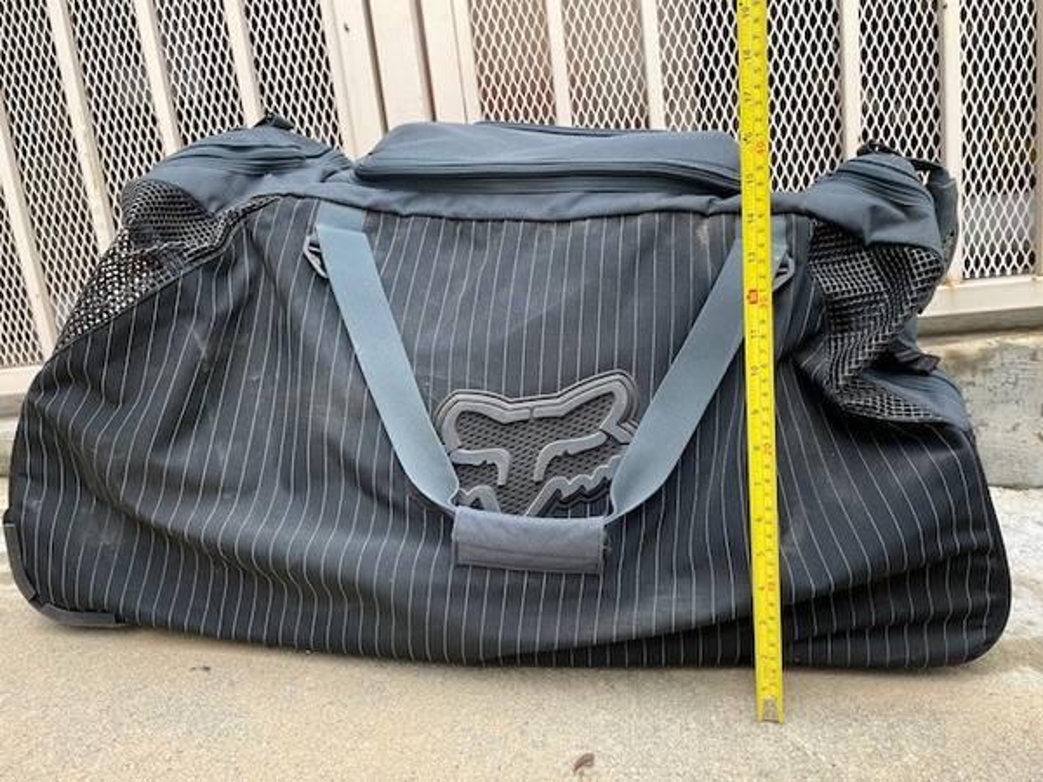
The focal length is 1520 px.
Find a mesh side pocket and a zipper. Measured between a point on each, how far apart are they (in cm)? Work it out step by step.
Mesh side pocket: pixel (148, 251), depth ≈ 109.0 cm
Zipper: pixel (546, 178), depth ≈ 107.8 cm
Offset across the image ≈ 29.0 cm
Depth offset = 109.0 - 107.8 = 1.2 cm
Total distance = √(offset across the image² + depth offset²) = √(29.0² + 1.2²) = 29.0 cm
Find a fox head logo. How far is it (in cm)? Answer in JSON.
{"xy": [539, 444], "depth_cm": 102.3}
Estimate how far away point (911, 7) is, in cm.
129.0
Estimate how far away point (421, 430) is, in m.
1.030
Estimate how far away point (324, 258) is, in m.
1.068
